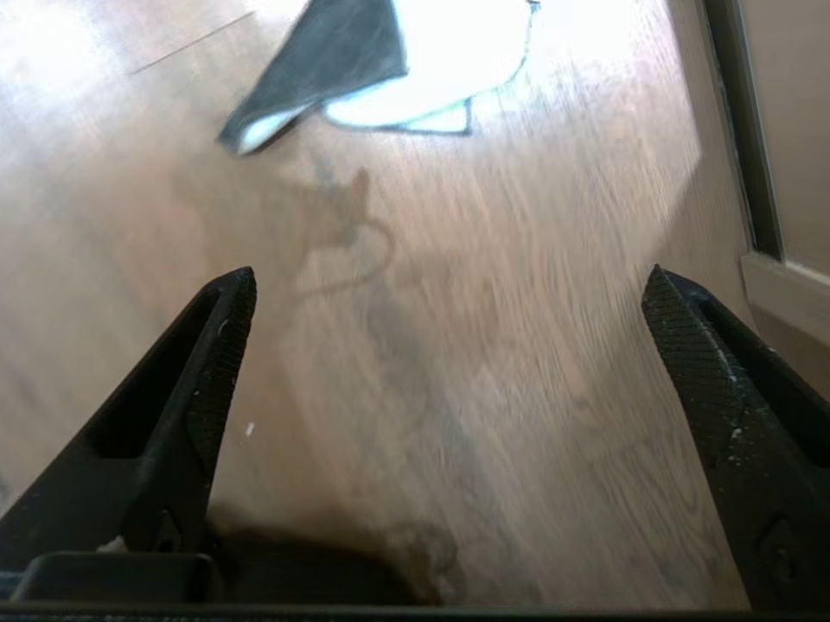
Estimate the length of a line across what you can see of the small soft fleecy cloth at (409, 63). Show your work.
Physical size ≈ 24.7 cm
Edge pixels: (261, 78), (525, 53)
Size in the image = √((525 − 261)² + (78 − 53)²) = 265 px
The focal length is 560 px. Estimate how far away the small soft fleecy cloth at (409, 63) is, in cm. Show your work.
Distance from the camera = focal length × physical size / size in the image = 560 × 24.7 / 265 = 52.2 cm
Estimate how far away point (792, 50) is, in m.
0.422
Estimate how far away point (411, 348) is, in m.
0.614
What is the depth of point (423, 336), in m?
0.610
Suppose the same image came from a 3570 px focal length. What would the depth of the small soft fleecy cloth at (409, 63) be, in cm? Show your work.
Distance from the camera = focal length × physical size / size in the image = 3570 × 24.7 / 265 = 332.8 cm
